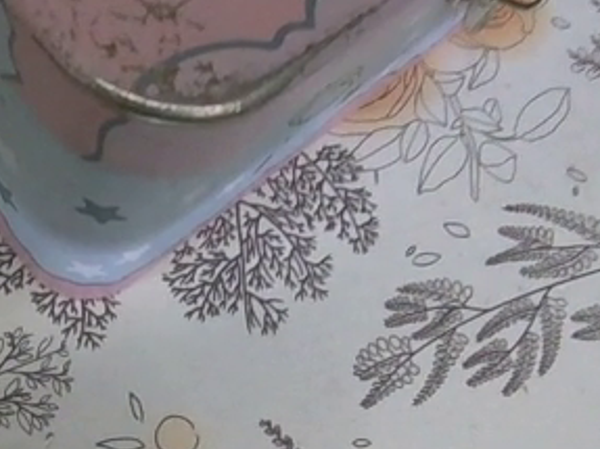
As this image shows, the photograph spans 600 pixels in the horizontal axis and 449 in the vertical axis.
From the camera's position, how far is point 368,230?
0.17m

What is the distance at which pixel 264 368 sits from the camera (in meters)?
0.15

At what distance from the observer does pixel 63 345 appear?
13.5 cm

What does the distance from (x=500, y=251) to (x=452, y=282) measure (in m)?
0.01

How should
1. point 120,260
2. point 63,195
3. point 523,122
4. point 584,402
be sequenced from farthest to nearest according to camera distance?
point 523,122 → point 584,402 → point 120,260 → point 63,195

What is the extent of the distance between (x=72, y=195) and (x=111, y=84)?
2.9 centimetres

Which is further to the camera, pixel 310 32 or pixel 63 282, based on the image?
pixel 63 282

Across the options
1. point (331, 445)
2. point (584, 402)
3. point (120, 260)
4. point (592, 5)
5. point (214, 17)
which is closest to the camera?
point (214, 17)

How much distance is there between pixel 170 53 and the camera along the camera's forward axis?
0.08 metres

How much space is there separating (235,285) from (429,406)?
0.138 ft

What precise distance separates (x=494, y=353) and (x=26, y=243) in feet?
0.30

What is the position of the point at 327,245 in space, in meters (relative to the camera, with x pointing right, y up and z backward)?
(0.005, -0.004, -0.161)

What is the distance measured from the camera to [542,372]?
0.17 metres

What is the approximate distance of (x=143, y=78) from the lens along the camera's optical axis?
0.07 m

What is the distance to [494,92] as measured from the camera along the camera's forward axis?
0.19 meters

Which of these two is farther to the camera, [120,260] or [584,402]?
[584,402]

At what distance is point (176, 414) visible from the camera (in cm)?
13.9

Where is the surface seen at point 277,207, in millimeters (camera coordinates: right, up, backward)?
(-5, 3, -160)

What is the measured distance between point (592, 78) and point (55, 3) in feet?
0.51

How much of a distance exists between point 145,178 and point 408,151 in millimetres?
96

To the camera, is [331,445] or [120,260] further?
[331,445]

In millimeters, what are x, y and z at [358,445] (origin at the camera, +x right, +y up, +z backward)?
(10, -39, -149)

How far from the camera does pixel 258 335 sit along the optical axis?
0.15 m
